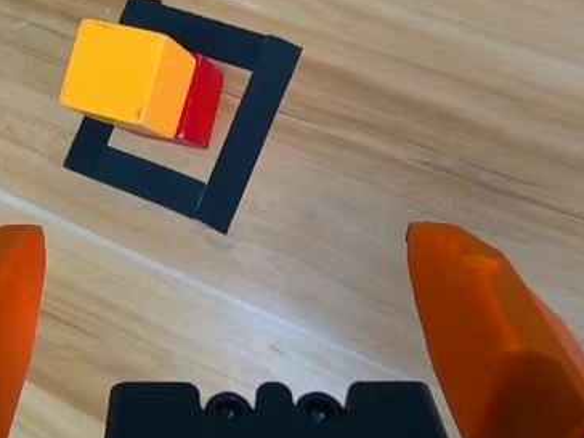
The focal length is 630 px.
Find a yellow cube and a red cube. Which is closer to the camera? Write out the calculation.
Yellow cube: pixel (129, 76), depth: about 25.6 cm
Red cube: pixel (196, 124), depth: about 30.6 cm
Depths: 25.6 < 30.6
Answer: yellow cube
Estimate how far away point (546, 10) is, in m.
0.29
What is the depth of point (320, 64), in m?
0.31
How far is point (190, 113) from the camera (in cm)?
29.2
